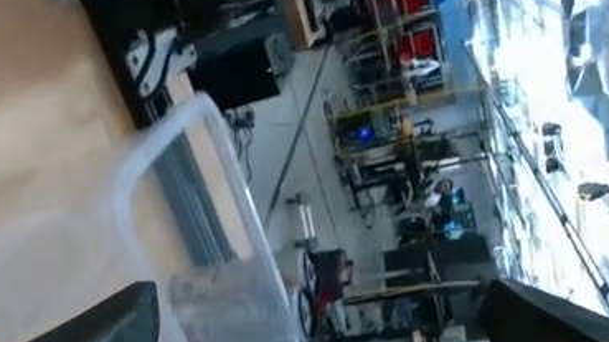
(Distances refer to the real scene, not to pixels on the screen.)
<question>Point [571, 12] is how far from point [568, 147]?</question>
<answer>About 109.9 cm</answer>
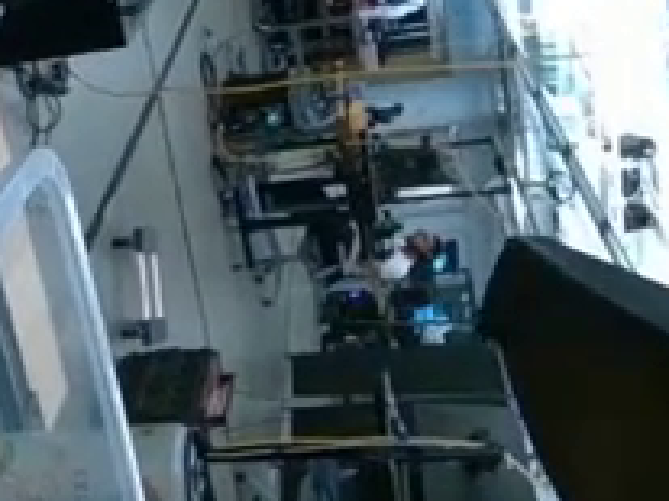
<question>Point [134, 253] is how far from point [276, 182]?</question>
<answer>About 145.9 cm</answer>
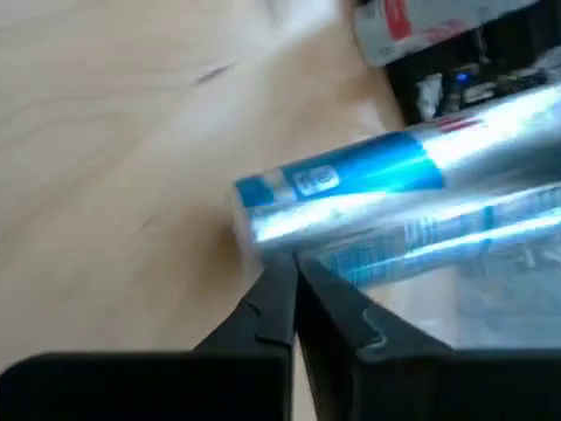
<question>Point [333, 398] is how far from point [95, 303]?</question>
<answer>About 6.7 cm</answer>
